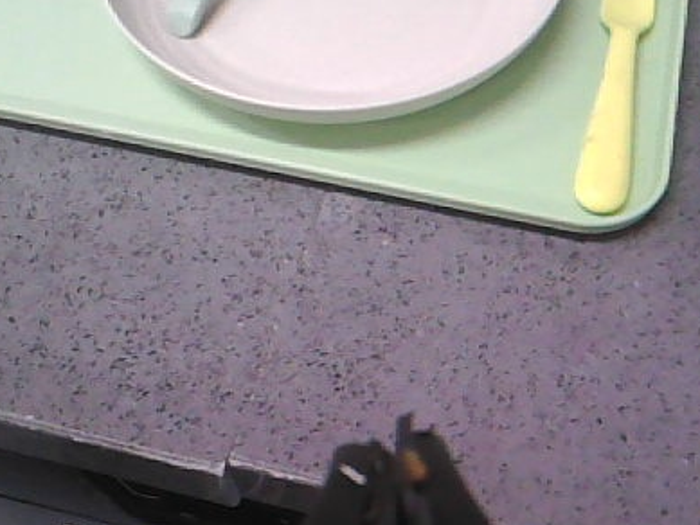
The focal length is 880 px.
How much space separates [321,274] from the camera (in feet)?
1.170

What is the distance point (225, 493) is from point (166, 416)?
0.119 feet

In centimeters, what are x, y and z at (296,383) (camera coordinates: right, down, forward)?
(-2.0, 4.5, 33.0)

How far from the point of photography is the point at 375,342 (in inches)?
13.35

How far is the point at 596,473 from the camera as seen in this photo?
0.308m

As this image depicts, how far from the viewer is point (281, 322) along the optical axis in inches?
13.58

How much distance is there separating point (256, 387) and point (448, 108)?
156 mm

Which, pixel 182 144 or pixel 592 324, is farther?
pixel 182 144

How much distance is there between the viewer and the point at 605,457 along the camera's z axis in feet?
1.020

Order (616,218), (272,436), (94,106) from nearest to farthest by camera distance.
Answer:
(272,436)
(616,218)
(94,106)

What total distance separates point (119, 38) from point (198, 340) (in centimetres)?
17.1

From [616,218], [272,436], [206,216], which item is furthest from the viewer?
[206,216]

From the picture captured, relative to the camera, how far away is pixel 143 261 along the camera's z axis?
0.363 metres

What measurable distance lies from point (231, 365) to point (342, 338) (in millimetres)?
43

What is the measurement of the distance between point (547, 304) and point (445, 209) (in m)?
0.060

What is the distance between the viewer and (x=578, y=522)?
0.299 m

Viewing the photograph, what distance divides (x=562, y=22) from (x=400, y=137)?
106mm

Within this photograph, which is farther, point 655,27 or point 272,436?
point 655,27

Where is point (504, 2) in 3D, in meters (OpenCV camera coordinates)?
(0.076, -0.127, 0.433)

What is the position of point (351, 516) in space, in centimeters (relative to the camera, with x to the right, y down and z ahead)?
(0.0, 2.6, 9.1)

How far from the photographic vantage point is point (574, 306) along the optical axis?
34.4 centimetres

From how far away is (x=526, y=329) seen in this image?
1.114ft

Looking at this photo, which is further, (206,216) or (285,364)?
(206,216)
